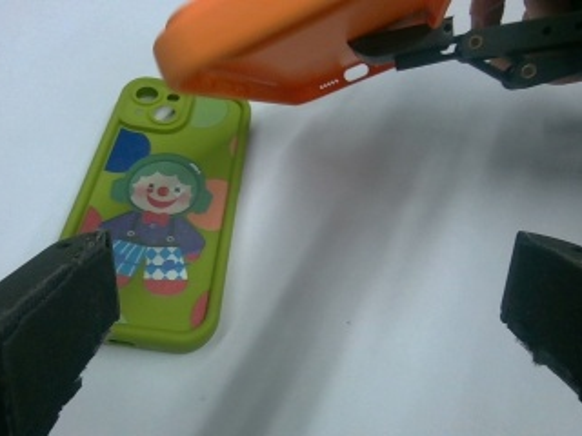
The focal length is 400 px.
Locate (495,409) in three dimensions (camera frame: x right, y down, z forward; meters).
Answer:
(0.091, 0.085, 0.178)

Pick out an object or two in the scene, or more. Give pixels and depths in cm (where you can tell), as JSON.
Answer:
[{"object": "green case", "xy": [162, 209], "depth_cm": 18.8}, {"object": "orange case", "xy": [290, 46]}]

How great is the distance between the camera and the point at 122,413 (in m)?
0.151

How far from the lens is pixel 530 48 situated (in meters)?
0.145

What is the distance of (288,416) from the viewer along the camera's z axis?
0.529 ft

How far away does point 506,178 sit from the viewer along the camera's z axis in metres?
0.255

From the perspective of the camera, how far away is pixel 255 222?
20.7 cm

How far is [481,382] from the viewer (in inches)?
7.23

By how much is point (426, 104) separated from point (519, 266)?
0.219 meters

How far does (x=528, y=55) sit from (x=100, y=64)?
235 mm

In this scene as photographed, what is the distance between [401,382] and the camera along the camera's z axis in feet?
0.580

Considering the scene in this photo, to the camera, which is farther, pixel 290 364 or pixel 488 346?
pixel 488 346

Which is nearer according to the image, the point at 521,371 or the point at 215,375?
the point at 215,375

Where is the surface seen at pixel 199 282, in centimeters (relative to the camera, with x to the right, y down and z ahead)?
(-4.0, 2.8, 17.2)

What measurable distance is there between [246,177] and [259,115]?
5.0 cm

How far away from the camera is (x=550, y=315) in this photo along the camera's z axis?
0.257 ft

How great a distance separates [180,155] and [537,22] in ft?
0.535

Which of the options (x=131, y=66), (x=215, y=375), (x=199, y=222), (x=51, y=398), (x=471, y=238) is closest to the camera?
(x=51, y=398)
